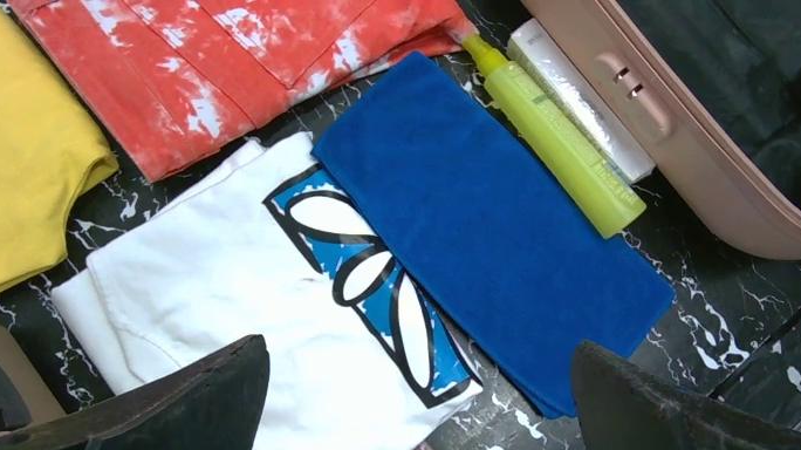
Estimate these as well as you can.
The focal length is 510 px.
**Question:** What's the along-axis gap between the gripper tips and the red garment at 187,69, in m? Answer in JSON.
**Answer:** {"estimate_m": 0.288}

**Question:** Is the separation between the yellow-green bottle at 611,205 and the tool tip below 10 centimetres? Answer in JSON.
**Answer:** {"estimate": false}

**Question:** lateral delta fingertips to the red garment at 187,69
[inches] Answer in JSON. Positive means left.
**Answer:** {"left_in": 7.0}

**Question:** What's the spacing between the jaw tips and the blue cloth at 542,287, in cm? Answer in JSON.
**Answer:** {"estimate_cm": 28.2}

